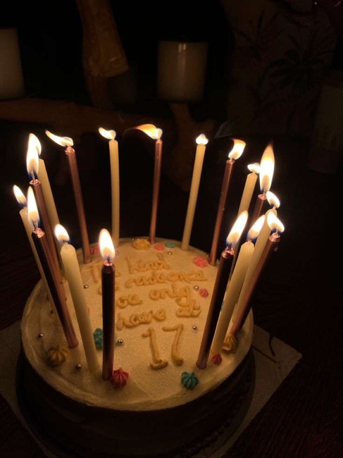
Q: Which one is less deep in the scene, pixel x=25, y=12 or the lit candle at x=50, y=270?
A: the lit candle at x=50, y=270
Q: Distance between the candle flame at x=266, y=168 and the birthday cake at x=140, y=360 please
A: 20 cm
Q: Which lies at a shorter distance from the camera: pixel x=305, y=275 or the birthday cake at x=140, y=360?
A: the birthday cake at x=140, y=360
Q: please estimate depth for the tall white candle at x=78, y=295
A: 44 cm
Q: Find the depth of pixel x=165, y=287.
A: 56 cm
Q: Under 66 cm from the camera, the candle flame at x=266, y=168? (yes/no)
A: yes
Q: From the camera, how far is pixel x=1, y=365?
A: 54 cm
